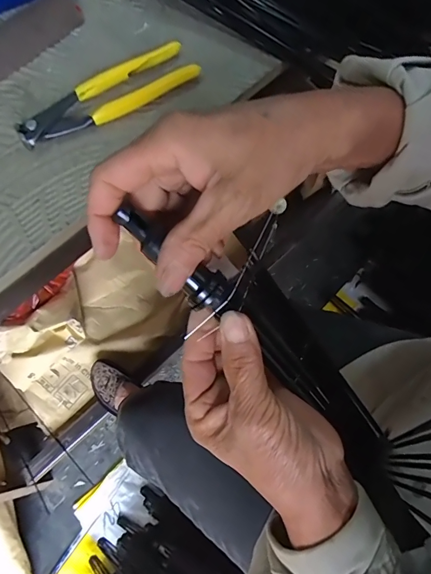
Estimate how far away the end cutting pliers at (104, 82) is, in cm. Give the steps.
Edge pixels: (27, 148), (195, 64)
Actual size across the view ≈ 16.6 cm
Apparent size = √((195 − 27)² + (148 − 64)²) = 188 px
Focal length ≈ 400 px
Distance = focal length × actual size / apparent size = 400 × 16.6 / 188 = 35.3 cm
